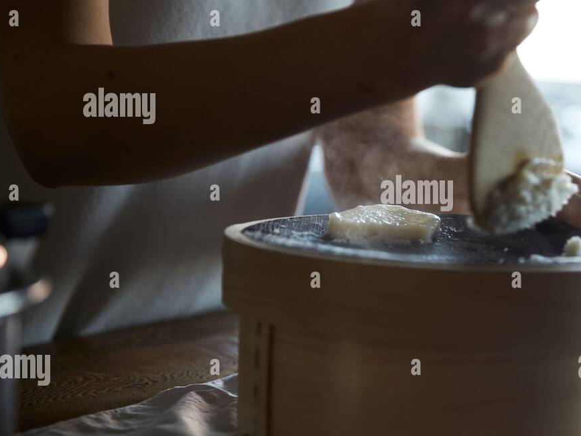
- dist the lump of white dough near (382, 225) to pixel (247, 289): 9 centimetres
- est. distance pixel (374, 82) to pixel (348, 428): 17 centimetres
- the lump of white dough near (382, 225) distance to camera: 75 centimetres
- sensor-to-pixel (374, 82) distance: 64 centimetres
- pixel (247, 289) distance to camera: 69 centimetres
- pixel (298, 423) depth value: 68 centimetres
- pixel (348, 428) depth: 67 centimetres
